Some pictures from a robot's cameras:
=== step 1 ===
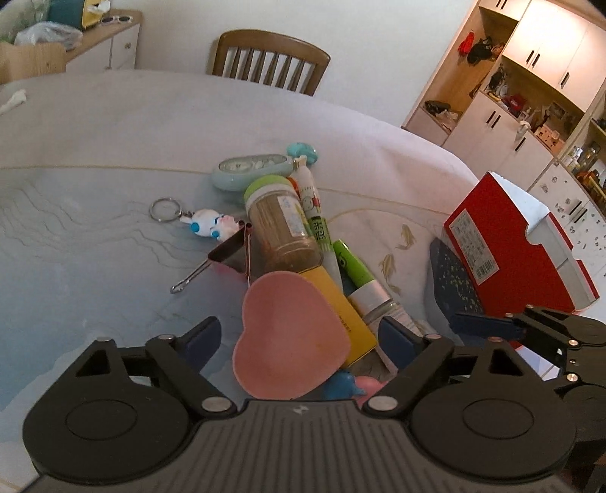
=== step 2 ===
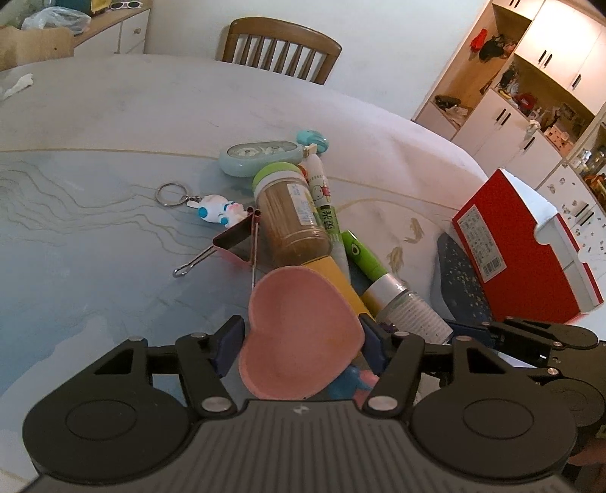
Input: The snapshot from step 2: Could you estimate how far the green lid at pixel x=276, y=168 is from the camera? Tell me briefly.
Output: Roughly 224 mm.
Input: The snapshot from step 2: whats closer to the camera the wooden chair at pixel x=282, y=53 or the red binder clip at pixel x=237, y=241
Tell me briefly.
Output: The red binder clip, by the look of it.
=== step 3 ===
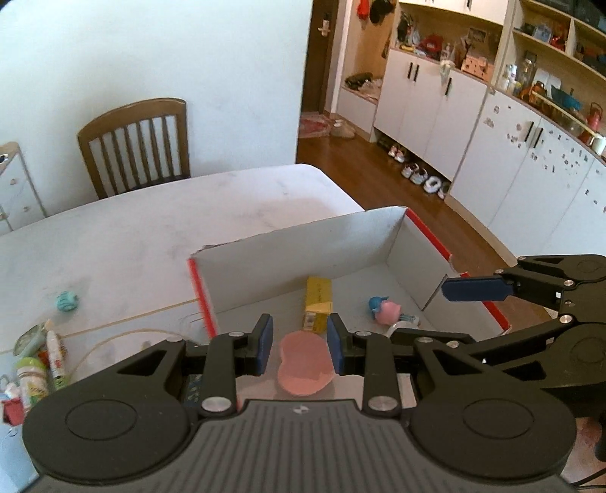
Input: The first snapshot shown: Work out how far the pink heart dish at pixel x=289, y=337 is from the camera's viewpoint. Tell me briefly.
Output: Around 160 mm.
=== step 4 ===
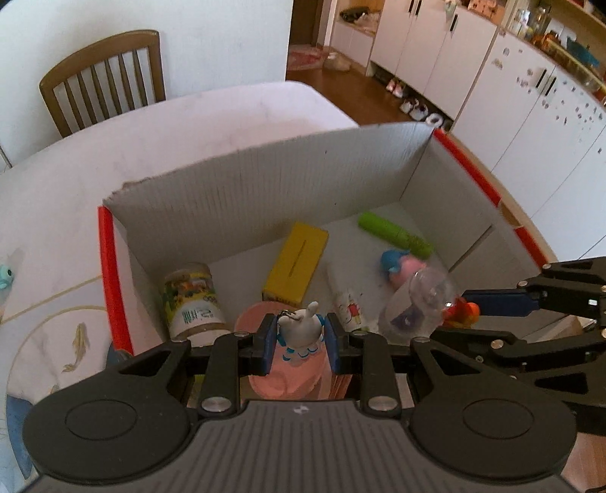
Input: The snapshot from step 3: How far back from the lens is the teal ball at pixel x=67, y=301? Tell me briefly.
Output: Around 299 mm.
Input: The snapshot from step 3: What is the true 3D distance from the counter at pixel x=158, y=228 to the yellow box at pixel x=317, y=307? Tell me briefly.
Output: About 309 mm.
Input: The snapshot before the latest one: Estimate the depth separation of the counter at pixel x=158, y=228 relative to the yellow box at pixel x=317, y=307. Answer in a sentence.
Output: My estimate is 133 mm.
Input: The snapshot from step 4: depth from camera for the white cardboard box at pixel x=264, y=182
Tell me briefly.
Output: About 202 mm.
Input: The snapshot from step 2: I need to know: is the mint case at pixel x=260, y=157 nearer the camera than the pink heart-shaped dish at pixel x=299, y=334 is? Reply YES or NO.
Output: NO
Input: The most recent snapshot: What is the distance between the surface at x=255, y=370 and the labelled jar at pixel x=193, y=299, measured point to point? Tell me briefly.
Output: 103 mm
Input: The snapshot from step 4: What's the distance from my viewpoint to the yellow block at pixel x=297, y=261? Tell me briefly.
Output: 223 mm, roughly.
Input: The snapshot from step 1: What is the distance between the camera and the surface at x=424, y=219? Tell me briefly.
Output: Looks like 371 mm.
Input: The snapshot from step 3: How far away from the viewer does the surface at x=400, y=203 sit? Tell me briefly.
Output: 1892 mm.
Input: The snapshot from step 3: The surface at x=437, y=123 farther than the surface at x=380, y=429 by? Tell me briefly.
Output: Roughly 1738 mm farther from the camera.
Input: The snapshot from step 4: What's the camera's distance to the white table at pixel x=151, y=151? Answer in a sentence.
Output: The camera is 321 mm from the white table at pixel x=151, y=151.
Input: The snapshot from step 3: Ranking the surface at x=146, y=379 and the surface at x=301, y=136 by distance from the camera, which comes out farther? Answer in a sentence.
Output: The surface at x=301, y=136, it's more distant.
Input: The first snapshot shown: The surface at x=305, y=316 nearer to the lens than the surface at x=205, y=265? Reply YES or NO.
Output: YES
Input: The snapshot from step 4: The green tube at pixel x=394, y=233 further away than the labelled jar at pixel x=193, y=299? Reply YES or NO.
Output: YES
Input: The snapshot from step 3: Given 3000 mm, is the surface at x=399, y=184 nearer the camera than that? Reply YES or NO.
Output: YES
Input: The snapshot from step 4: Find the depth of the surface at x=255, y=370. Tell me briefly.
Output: Depth: 100 mm.
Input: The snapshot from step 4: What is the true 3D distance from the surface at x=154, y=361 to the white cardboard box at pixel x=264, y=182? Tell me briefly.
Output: 152 mm or so.
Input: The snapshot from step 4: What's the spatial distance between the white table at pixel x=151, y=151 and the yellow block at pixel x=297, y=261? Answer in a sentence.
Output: It's about 259 mm.
